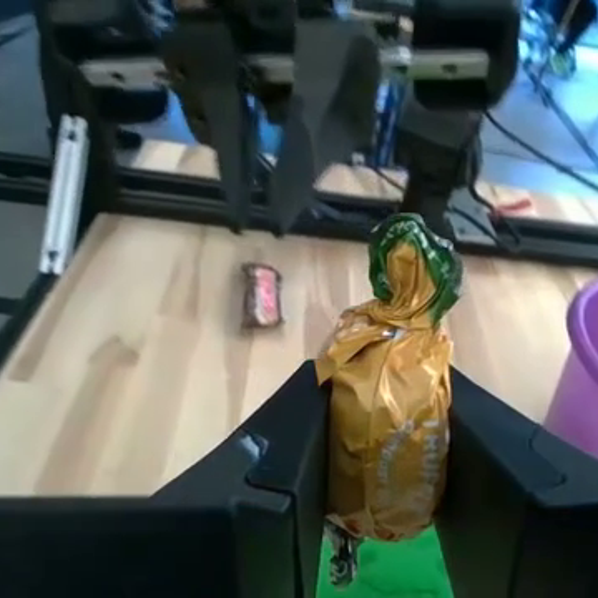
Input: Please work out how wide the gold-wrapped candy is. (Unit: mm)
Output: 22 mm.
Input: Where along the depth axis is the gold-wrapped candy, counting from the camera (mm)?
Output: 82 mm.
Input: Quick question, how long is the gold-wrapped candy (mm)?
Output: 53 mm.
